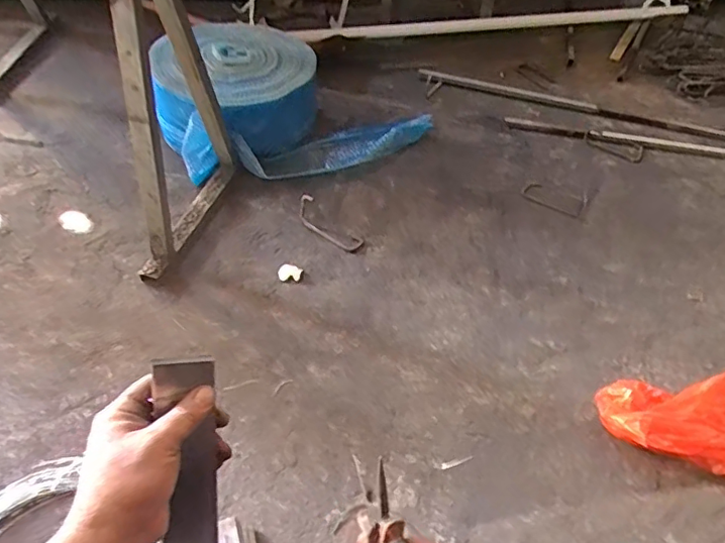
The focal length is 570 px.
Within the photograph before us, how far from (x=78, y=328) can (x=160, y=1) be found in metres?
0.683

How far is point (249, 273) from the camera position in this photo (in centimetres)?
127.9

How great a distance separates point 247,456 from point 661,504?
2.447ft

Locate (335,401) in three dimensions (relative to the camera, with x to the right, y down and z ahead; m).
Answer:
(-0.054, 0.259, 1.132)

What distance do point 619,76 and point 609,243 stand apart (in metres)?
0.806

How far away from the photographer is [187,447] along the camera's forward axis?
480 millimetres

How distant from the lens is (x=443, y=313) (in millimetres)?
1244

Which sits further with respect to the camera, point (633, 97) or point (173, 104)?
point (633, 97)

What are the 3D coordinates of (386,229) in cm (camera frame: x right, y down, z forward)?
(5.7, -10.1, 137.1)

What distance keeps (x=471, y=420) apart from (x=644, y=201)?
0.827 meters

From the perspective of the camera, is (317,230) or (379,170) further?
(379,170)

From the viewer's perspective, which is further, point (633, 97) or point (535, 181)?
point (633, 97)

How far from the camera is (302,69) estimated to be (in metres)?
1.468

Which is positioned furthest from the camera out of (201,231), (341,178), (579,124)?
(579,124)

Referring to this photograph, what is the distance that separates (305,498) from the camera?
1008 millimetres

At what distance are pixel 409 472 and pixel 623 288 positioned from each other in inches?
26.62

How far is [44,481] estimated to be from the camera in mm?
1001

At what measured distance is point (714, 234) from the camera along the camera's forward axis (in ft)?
4.708

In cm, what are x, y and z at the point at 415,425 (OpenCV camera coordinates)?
(10.5, 30.4, 111.8)

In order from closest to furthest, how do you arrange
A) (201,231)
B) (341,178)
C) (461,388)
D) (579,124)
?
(461,388), (201,231), (341,178), (579,124)

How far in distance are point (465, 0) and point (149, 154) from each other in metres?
1.480

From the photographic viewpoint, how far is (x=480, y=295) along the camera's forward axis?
128.0 centimetres

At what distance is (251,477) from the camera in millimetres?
1015
